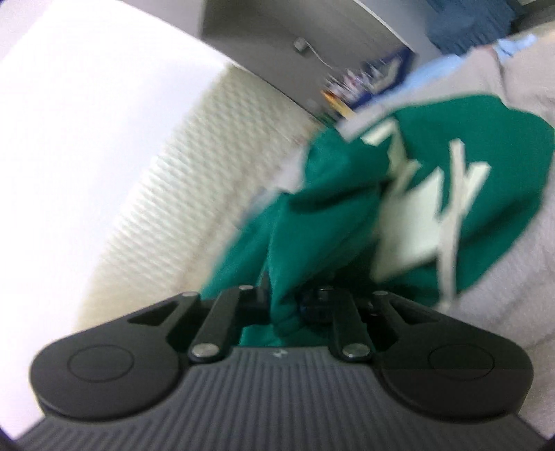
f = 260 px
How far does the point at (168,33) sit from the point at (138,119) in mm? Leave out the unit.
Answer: 562
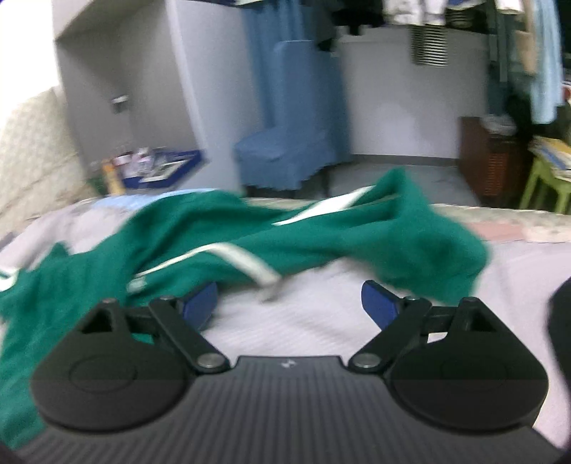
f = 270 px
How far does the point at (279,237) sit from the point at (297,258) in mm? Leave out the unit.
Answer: 31
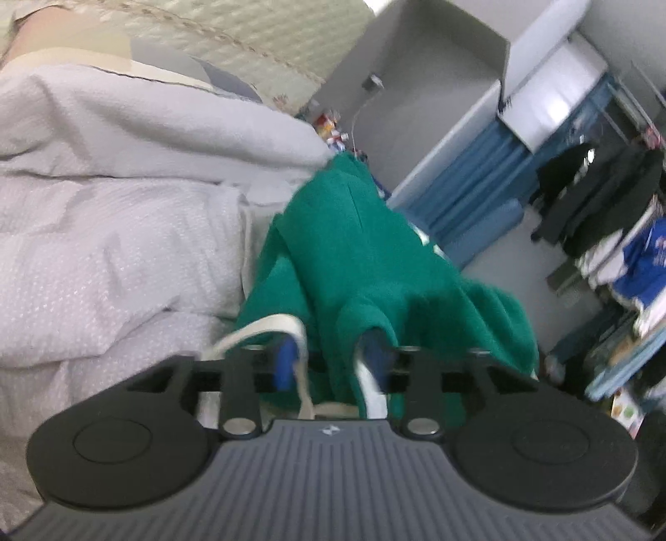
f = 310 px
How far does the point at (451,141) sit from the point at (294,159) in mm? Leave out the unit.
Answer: 1182
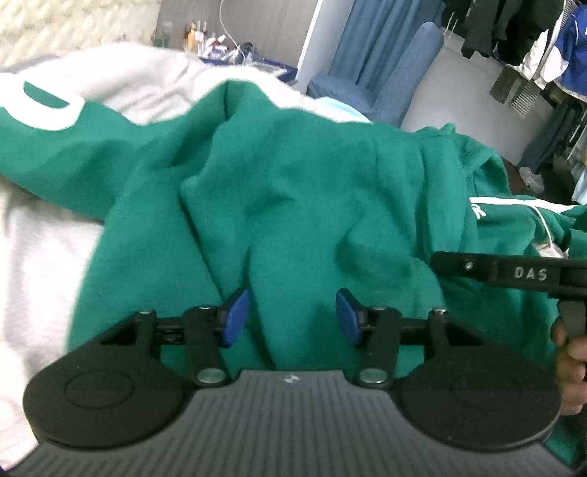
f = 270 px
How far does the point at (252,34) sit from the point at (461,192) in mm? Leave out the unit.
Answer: 1223
